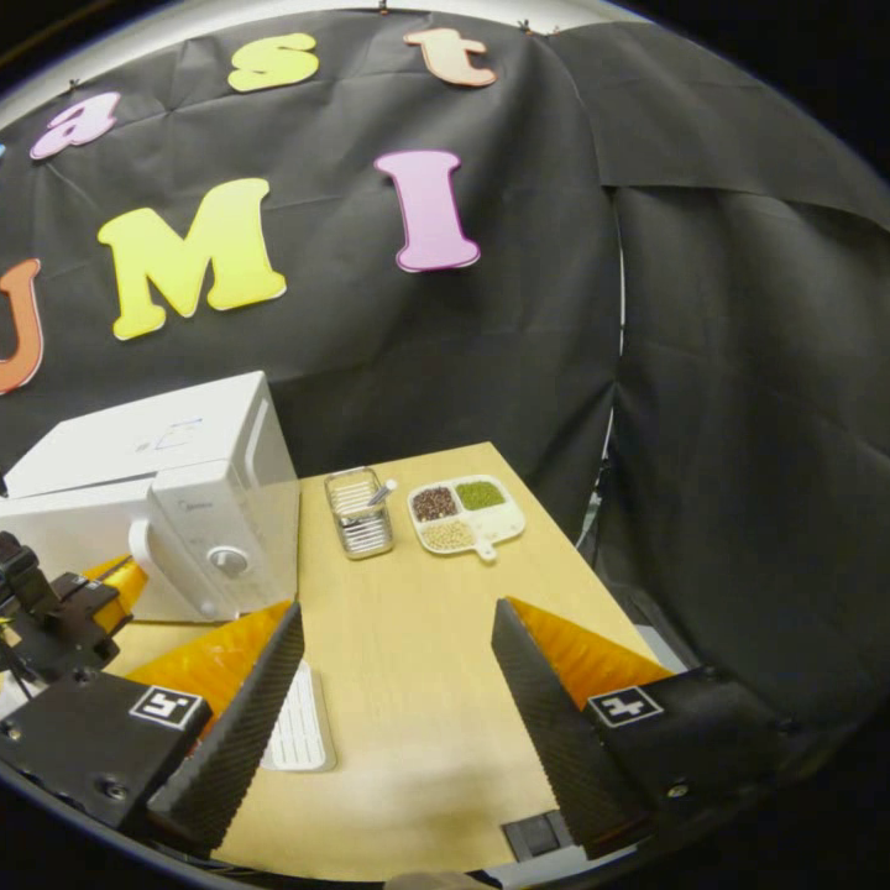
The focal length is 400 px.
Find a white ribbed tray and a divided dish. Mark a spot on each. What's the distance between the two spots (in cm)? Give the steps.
White ribbed tray: pixel (299, 723), depth ~ 29.8 cm
Divided dish: pixel (466, 513), depth ~ 57.2 cm
Gap in the image plane ~ 28.8 cm
Depth gap = 57.2 - 29.8 = 27.4 cm
Distance = sqrt(gap in the image plane**2 + depth gap**2) = sqrt(28.8**2 + 27.4**2) = 39.8 cm
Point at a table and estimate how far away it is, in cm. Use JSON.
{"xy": [407, 668], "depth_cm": 36.6}
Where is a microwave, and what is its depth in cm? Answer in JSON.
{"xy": [172, 508], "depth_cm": 33.4}
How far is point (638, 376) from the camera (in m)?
0.762
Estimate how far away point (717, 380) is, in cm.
54.6
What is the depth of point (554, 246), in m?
0.669
